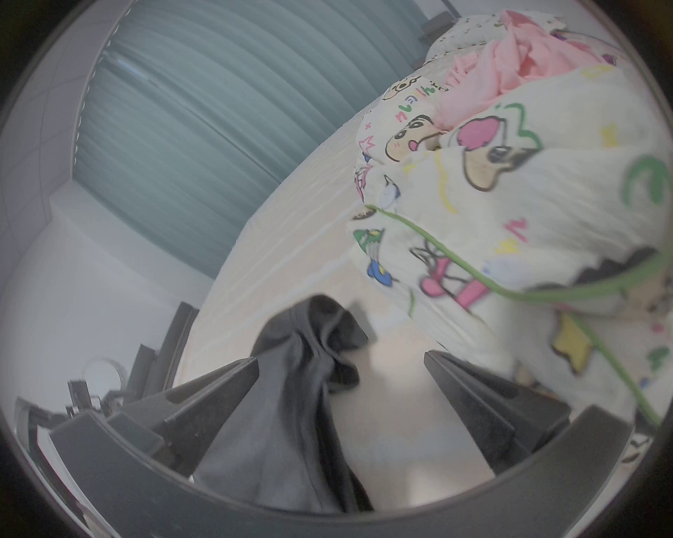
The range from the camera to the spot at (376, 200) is 12.2 centimeters.
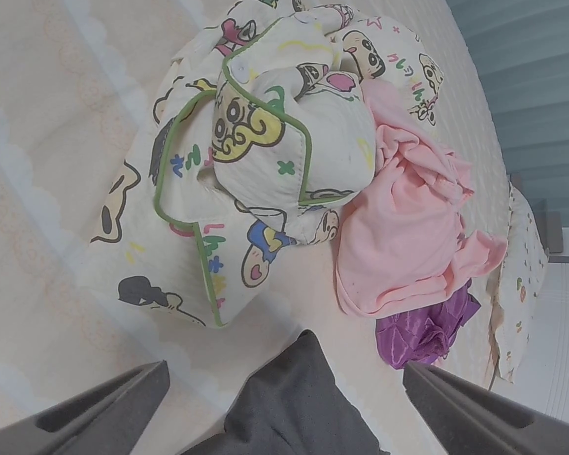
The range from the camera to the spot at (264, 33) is 14.0 centimeters.
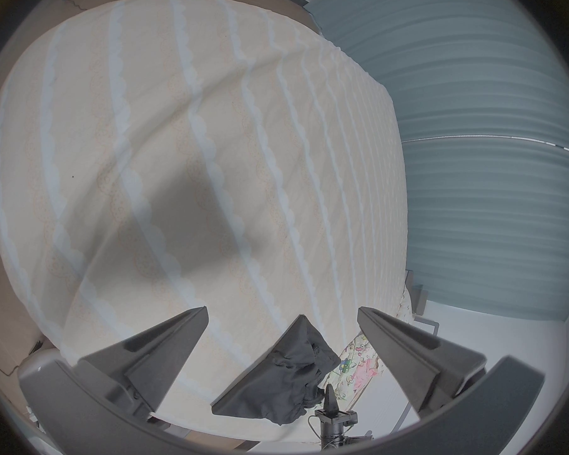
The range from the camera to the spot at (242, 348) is 18.3 centimeters.
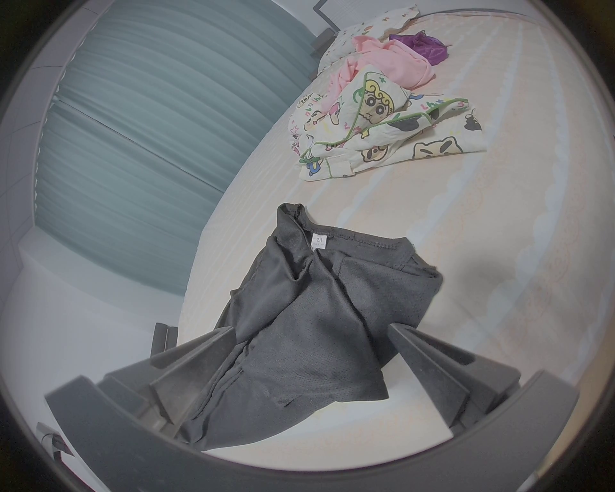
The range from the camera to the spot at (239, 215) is 49.6 centimeters.
